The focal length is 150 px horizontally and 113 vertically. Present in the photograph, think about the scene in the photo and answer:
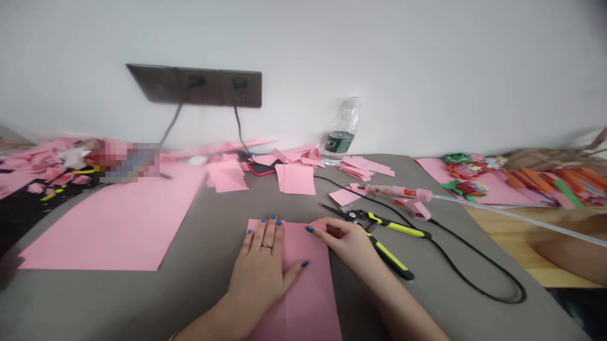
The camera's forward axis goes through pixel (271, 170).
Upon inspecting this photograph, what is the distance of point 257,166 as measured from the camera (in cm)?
40.6

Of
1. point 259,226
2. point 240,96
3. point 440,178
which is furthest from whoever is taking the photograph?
point 440,178

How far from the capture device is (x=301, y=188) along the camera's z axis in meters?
0.357

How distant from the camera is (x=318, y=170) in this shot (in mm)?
413

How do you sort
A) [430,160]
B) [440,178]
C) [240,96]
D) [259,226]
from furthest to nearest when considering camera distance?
[430,160] > [440,178] > [240,96] > [259,226]

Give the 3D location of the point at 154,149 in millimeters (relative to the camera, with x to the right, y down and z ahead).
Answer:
(-281, -68, 354)

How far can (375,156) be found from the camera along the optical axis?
0.475 meters

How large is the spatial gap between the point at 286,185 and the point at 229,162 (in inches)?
6.58

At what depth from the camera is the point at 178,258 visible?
24.6cm

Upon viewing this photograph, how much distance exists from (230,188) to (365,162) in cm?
39.7

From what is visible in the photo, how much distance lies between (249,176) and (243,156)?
4.08 inches

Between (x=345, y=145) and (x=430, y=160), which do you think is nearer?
(x=345, y=145)

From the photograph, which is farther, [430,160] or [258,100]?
[430,160]

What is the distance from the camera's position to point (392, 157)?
47.6cm

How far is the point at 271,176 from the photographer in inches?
15.02

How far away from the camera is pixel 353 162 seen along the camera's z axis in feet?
1.431

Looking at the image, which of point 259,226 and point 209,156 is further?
point 209,156

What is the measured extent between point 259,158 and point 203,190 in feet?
0.632

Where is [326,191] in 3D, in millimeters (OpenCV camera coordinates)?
(132, 63, 356)

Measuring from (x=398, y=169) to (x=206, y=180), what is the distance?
0.529 meters

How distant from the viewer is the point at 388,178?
1.287 ft

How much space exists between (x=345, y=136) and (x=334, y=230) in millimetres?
298

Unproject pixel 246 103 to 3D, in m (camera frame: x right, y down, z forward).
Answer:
(-0.057, -0.203, 0.335)
